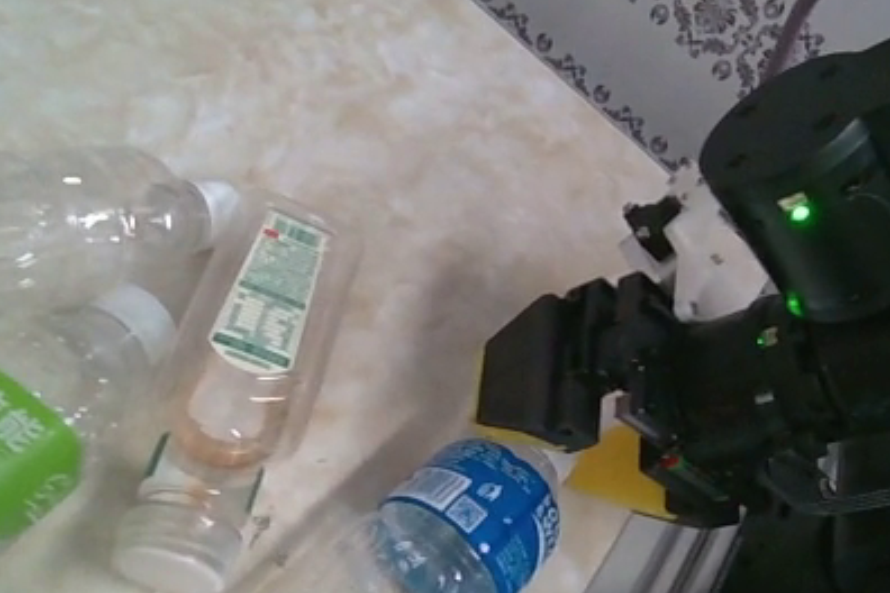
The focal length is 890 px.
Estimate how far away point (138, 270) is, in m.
0.35
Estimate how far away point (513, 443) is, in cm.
35.4
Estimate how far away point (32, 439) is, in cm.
27.9
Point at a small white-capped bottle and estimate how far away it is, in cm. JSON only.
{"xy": [264, 317], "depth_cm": 33.6}
